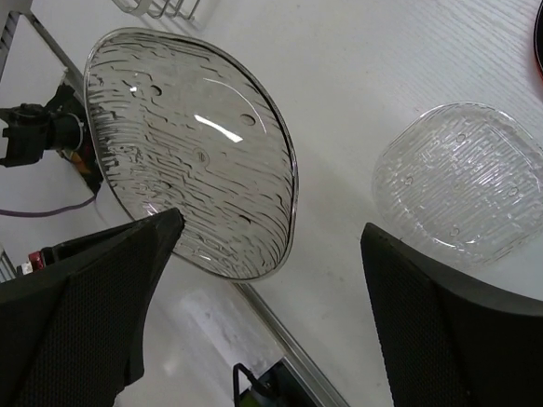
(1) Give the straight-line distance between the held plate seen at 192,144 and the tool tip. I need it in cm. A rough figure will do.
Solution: 9
